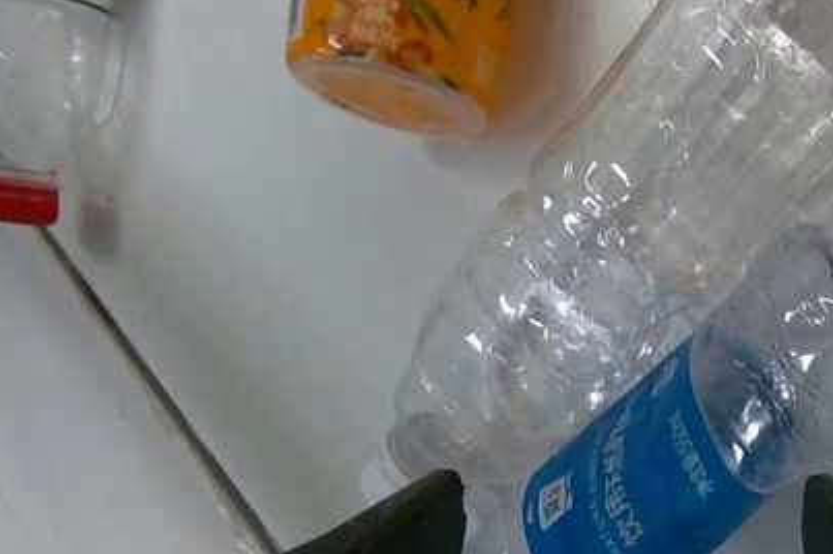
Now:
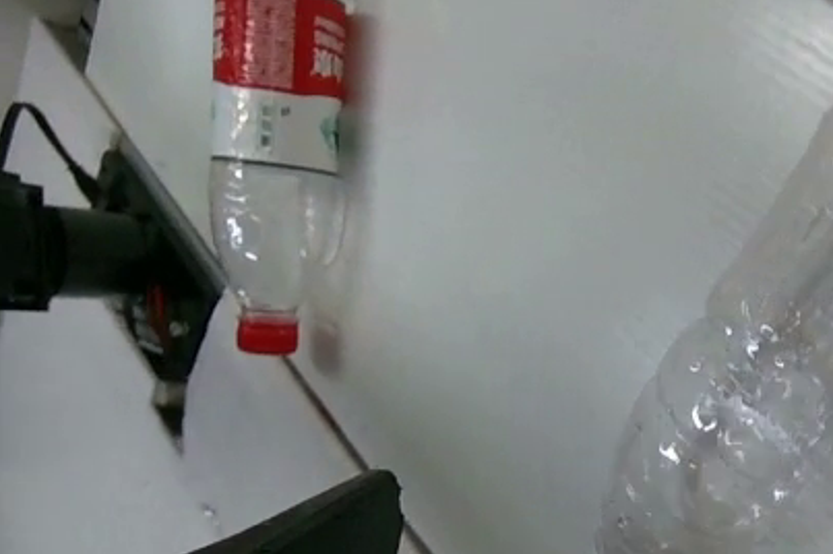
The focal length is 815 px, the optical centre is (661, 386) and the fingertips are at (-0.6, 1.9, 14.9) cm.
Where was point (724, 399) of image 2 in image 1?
[537, 281]
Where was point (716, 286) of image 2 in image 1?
[540, 149]
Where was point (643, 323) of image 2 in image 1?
[456, 188]
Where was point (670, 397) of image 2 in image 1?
[477, 275]
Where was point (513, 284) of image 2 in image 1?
[315, 149]
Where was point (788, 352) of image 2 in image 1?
[611, 230]
